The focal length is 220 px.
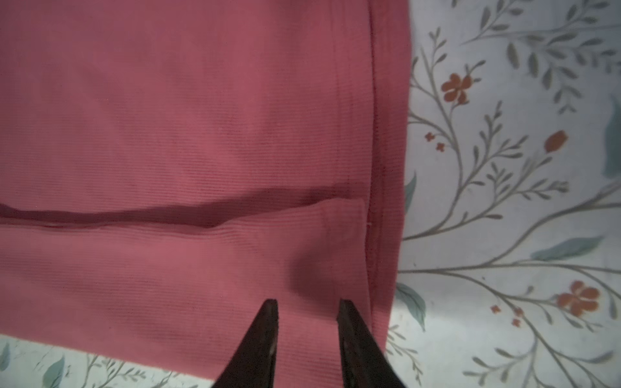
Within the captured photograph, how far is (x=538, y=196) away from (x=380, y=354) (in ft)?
0.329

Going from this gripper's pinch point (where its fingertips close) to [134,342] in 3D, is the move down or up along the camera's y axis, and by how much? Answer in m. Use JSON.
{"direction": "down", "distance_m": 0.032}

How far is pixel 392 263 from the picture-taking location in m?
0.107

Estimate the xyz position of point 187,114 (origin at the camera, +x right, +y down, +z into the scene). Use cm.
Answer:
(-6.1, -3.5, 10.9)

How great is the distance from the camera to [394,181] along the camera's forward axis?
0.105 m

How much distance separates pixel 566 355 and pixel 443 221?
81mm

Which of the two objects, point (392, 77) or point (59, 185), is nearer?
point (392, 77)

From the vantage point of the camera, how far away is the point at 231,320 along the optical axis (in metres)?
0.118

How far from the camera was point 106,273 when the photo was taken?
0.122 meters

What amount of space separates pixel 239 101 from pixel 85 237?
0.353ft

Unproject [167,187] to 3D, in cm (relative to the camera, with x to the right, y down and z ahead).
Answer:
(-7.4, -0.1, 11.4)

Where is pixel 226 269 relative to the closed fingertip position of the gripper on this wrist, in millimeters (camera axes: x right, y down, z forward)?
(-41, -12, 17)

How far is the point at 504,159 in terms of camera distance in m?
0.100

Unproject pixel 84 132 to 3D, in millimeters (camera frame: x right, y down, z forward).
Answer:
(-122, -29, 118)

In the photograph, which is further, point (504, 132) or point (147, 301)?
point (147, 301)

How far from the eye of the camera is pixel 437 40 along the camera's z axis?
3.94 inches

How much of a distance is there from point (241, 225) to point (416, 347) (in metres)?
0.107

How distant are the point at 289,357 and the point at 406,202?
97 millimetres

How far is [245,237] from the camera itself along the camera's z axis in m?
0.104

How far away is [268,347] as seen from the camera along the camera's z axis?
0.241ft

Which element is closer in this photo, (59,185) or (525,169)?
(525,169)

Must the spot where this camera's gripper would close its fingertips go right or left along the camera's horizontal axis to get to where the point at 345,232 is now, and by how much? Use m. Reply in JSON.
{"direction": "right", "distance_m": 0.019}

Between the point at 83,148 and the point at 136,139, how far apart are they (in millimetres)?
34

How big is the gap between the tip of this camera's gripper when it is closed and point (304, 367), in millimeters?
41

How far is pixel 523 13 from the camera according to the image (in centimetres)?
9.4
